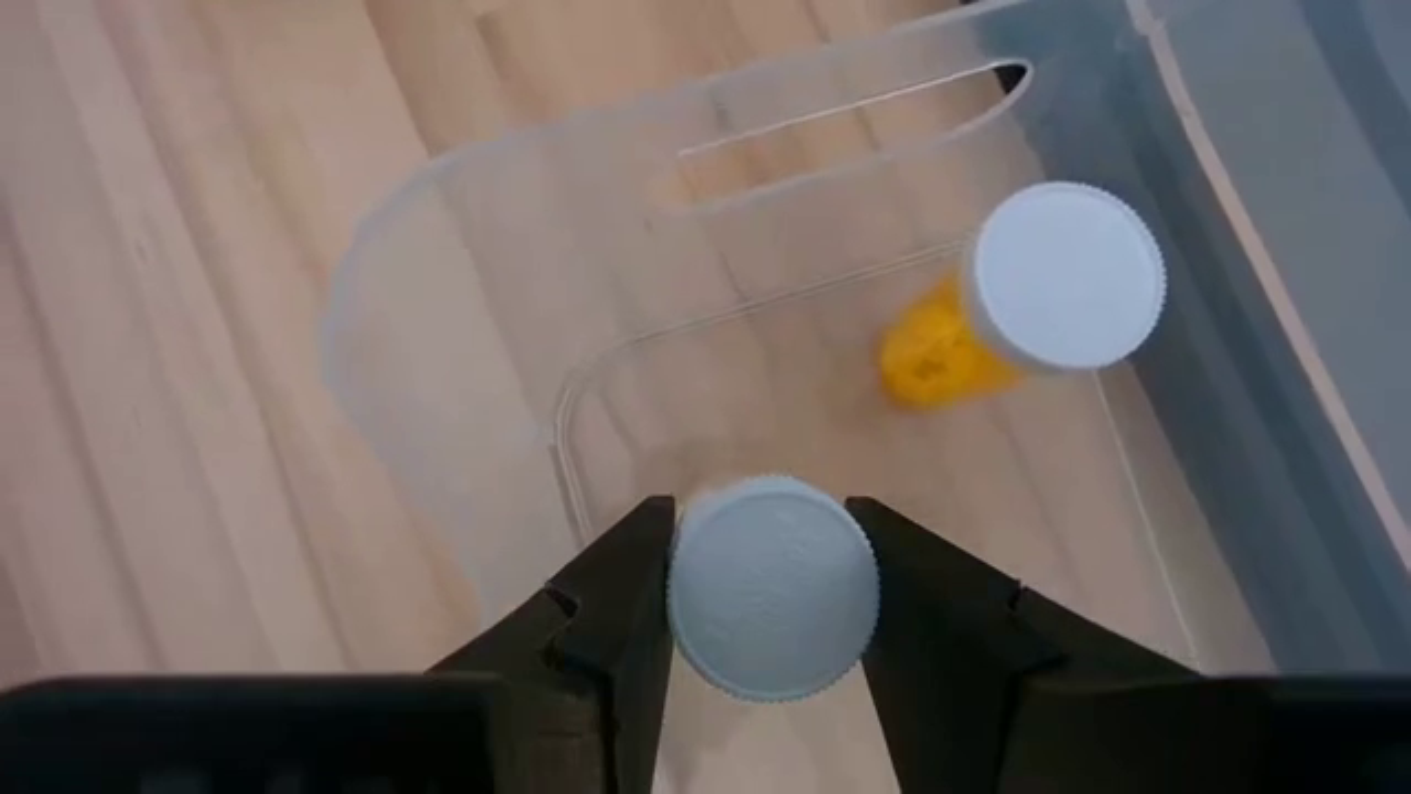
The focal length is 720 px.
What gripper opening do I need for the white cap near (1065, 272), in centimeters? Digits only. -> 2.6
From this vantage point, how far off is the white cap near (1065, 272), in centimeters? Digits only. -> 9.1
